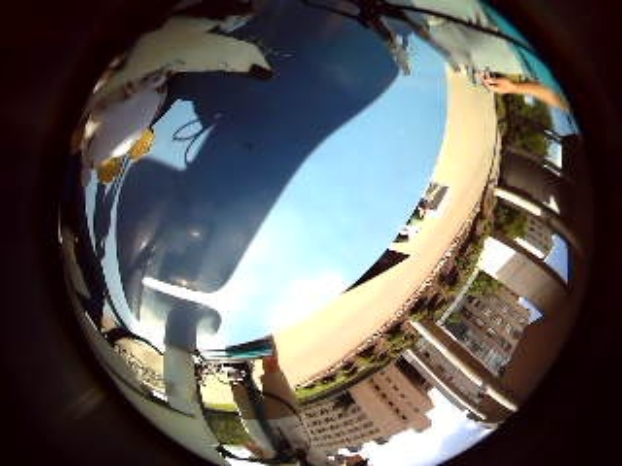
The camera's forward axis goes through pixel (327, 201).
measured distance pixel 341,138 to pixel 432,284: 560 centimetres.
pixel 313,241 / pixel 397,263 distance: 41 centimetres.
pixel 282,167 depth: 13 centimetres.
pixel 411,226 observed depth: 113 centimetres.
foreground pick, pixel 341,138 vs pixel 397,263: Pixel 341,138.
